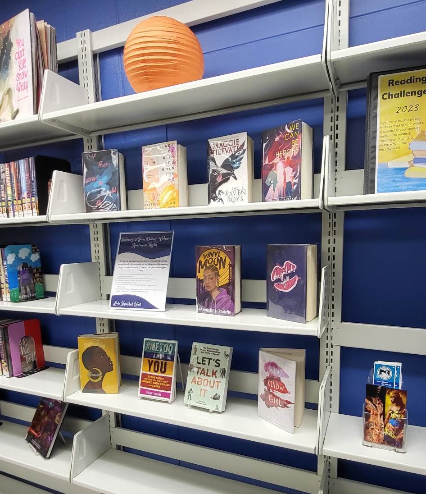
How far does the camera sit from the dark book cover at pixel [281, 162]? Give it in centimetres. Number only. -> 123.6
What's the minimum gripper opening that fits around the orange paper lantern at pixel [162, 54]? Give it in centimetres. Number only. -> 22.0
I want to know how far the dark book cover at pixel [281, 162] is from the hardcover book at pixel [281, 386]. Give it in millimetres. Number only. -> 631
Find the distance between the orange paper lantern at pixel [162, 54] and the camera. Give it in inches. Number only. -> 49.5
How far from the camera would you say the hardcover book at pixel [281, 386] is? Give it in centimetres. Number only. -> 128.9
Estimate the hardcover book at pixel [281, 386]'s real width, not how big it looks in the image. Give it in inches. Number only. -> 5.1
